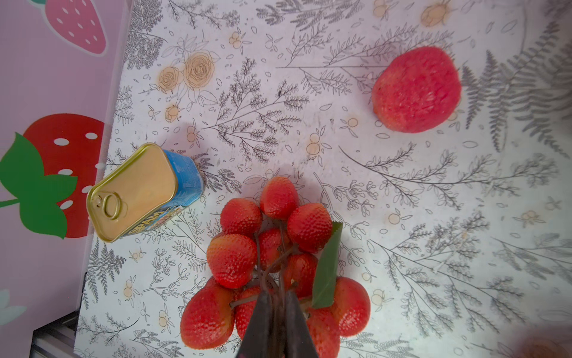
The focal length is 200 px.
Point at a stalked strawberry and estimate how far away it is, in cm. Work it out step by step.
Position in the image: (308, 220)
Edges: (295, 242), (327, 210)
Apparent size = √((327 − 295)² + (242 − 210)²) = 45 px
True size ≈ 3.3 cm
Depth = focal length × true size ÷ apparent size = 200 × 3.3 ÷ 45 = 14.7 cm
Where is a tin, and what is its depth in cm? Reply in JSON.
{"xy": [155, 184], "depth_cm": 17.8}
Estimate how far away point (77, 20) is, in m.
0.256
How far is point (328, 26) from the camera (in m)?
0.193
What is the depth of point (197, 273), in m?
0.217
